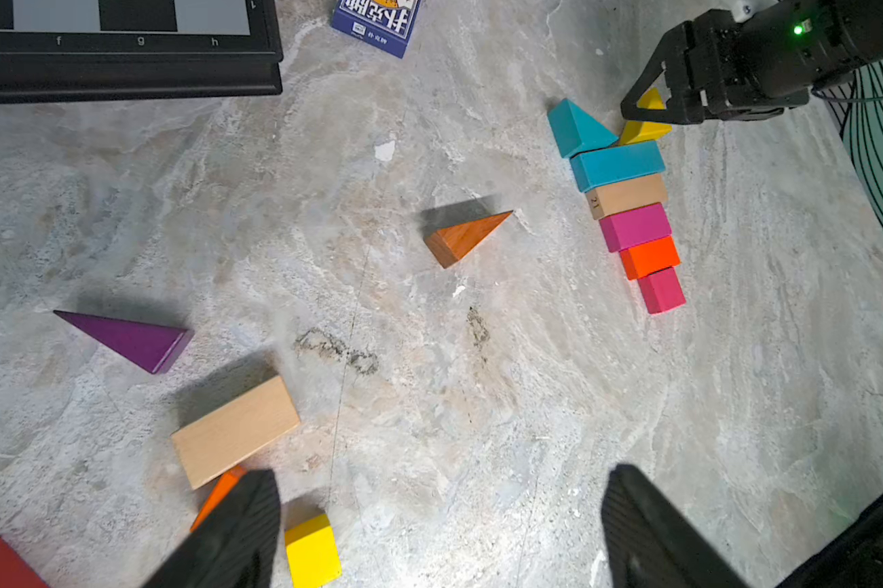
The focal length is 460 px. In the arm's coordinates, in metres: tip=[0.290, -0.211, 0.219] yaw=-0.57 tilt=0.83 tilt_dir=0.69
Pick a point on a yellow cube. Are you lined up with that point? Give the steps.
Yellow cube: at (311, 553)
Going straight down, the gripper lands at: (331, 417)
Gap right in the image ≈ -0.009 m
Gap up in the image ≈ -0.062 m
Image right, in the arm's axes = (cos(yaw), sin(yaw)) = (cos(-0.57), sin(-0.57)) = (0.842, -0.540)
Image up, in the arm's axes = (-sin(yaw), cos(yaw)) = (0.540, 0.842)
Move = gap right × image right + gap up × image up = -0.009 × (0.842, -0.540) + (-0.062) × (0.540, 0.842) = (-0.041, -0.047) m
Goal = tip + move = (0.290, -0.211) + (-0.041, -0.047) = (0.249, -0.258) m
Length of the move = √((-0.041)² + (-0.047)²) = 0.062 m
Lined up (within 0.02 m)? 0.062 ≥ 0.02, so no
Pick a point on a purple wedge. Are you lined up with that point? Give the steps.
Purple wedge: at (126, 337)
Going straight down, the gripper lands at: (331, 417)
Gap right in the image ≈ -0.111 m
Gap up in the image ≈ 0.041 m
Image right, in the arm's axes = (cos(yaw), sin(yaw)) = (cos(-0.57), sin(-0.57)) = (0.842, -0.540)
Image up, in the arm's axes = (-sin(yaw), cos(yaw)) = (0.540, 0.842)
Move = gap right × image right + gap up × image up = -0.111 × (0.842, -0.540) + 0.041 × (0.540, 0.842) = (-0.071, 0.094) m
Goal = tip + move = (0.290, -0.211) + (-0.071, 0.094) = (0.219, -0.117) m
Length of the move = √((-0.071)² + 0.094²) = 0.118 m
Lined up (within 0.02 m)? 0.118 ≥ 0.02, so no
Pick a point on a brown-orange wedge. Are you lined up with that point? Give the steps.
Brown-orange wedge: at (465, 235)
Going straight down, the gripper lands at: (331, 417)
Gap right in the image ≈ 0.080 m
Gap up in the image ≈ 0.109 m
Image right, in the arm's axes = (cos(yaw), sin(yaw)) = (cos(-0.57), sin(-0.57)) = (0.842, -0.540)
Image up, in the arm's axes = (-sin(yaw), cos(yaw)) = (0.540, 0.842)
Move = gap right × image right + gap up × image up = 0.080 × (0.842, -0.540) + 0.109 × (0.540, 0.842) = (0.126, 0.049) m
Goal = tip + move = (0.290, -0.211) + (0.126, 0.049) = (0.416, -0.162) m
Length of the move = √(0.126² + 0.049²) = 0.135 m
Lined up (within 0.02 m)? 0.135 ≥ 0.02, so no
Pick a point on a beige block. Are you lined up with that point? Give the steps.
Beige block: at (235, 428)
Going straight down, the gripper lands at: (331, 417)
Gap right in the image ≈ -0.053 m
Gap up in the image ≈ -0.002 m
Image right, in the arm's axes = (cos(yaw), sin(yaw)) = (cos(-0.57), sin(-0.57)) = (0.842, -0.540)
Image up, in the arm's axes = (-sin(yaw), cos(yaw)) = (0.540, 0.842)
Move = gap right × image right + gap up × image up = -0.053 × (0.842, -0.540) + (-0.002) × (0.540, 0.842) = (-0.046, 0.027) m
Goal = tip + move = (0.290, -0.211) + (-0.046, 0.027) = (0.244, -0.184) m
Length of the move = √((-0.046)² + 0.027²) = 0.053 m
Lined up (within 0.02 m)? 0.053 ≥ 0.02, so no
